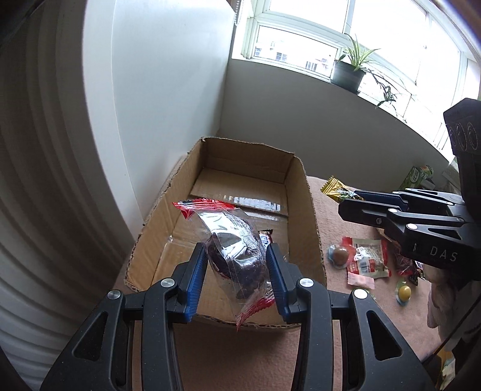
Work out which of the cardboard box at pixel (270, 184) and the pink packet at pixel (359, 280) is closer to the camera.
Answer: pink packet
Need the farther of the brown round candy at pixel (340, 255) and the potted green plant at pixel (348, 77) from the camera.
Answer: potted green plant
